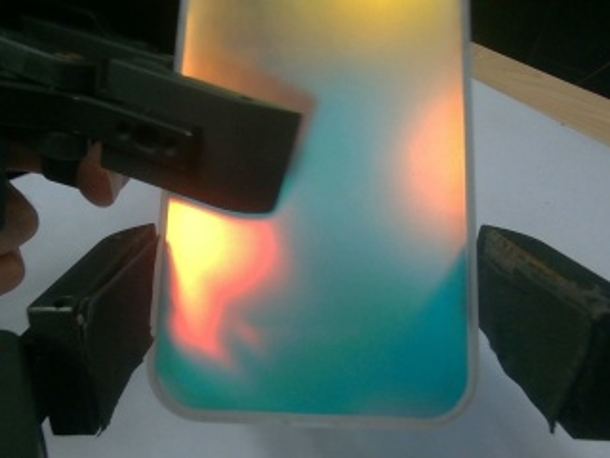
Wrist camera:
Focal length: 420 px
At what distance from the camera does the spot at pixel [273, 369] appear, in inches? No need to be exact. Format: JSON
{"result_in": 3}
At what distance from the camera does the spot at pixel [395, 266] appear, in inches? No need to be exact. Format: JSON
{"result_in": 4}
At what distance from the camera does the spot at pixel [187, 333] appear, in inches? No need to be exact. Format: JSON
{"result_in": 3}
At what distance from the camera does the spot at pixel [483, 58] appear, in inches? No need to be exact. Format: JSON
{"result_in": 19}
